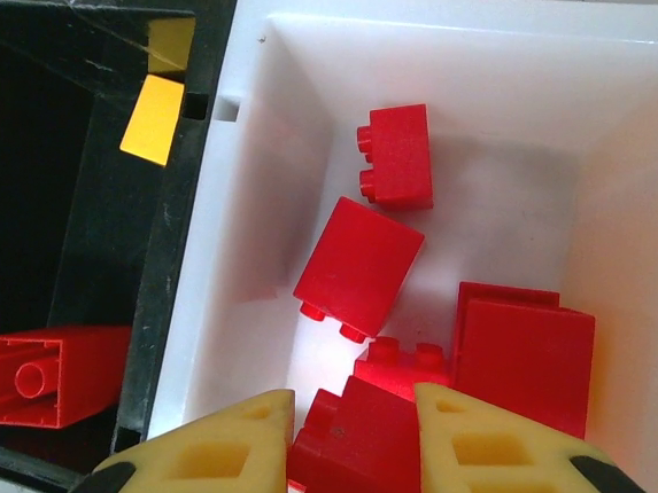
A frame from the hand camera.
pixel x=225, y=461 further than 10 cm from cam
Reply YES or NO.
NO

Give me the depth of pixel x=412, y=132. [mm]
Estimated at 148 mm.

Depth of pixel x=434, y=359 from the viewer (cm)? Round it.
It's about 15 cm away.

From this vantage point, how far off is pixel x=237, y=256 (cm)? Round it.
Roughly 12 cm.

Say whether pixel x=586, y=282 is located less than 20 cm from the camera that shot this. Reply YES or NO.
YES

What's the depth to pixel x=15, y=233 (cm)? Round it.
I'd estimate 19 cm.

